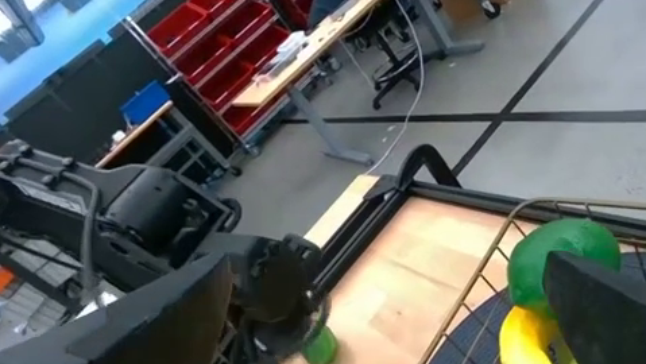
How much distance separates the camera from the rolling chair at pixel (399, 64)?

approximately 335 cm

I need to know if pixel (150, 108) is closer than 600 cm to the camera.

yes

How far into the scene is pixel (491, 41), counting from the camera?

approximately 296 cm

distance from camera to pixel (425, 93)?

approximately 302 cm

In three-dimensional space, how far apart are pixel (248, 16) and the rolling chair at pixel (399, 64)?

approximately 179 cm

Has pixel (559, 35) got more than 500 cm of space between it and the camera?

no

